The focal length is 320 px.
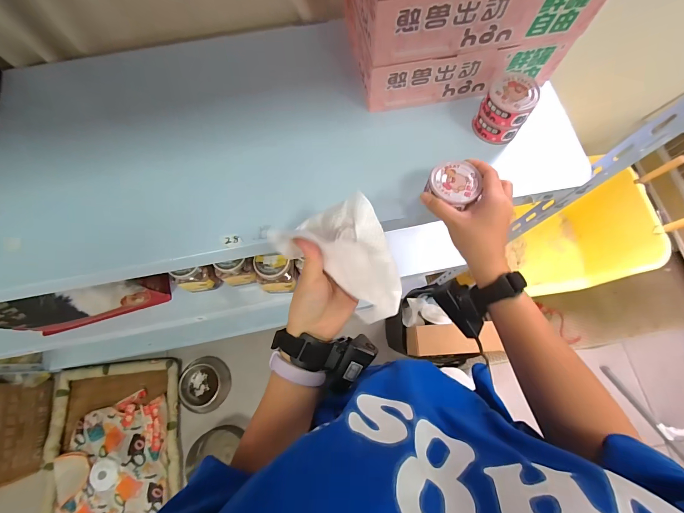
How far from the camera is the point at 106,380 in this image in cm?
115.0

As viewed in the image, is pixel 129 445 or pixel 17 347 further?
pixel 129 445

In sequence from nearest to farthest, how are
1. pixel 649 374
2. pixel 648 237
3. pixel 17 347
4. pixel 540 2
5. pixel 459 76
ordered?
pixel 540 2 < pixel 459 76 < pixel 17 347 < pixel 648 237 < pixel 649 374

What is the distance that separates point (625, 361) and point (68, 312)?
180.8 cm

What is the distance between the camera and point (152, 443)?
1.10 meters

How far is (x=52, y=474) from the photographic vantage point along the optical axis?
1.03 metres

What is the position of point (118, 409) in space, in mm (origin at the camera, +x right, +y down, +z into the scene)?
(-797, 546, 1125)

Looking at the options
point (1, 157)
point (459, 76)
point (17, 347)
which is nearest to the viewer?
point (459, 76)

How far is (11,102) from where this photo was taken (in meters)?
0.49

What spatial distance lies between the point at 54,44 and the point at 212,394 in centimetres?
106.8

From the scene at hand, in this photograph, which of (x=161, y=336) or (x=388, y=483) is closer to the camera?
(x=388, y=483)

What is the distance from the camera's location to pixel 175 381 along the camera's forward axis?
116.4 centimetres

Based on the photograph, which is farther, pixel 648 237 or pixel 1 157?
pixel 648 237

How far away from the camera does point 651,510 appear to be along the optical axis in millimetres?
181

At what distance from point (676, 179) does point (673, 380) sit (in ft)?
2.55

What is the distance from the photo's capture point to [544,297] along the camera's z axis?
1.25m

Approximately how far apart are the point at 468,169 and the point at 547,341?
0.21 metres

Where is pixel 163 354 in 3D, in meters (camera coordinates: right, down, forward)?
(-0.694, 0.380, 1.224)

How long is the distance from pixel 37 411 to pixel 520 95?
160.3 centimetres

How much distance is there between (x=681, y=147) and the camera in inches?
47.25

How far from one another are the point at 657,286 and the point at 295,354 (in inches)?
64.04

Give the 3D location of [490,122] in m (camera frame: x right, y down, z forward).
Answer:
(0.202, -0.182, 0.429)

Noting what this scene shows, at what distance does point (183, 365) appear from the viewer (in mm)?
1266
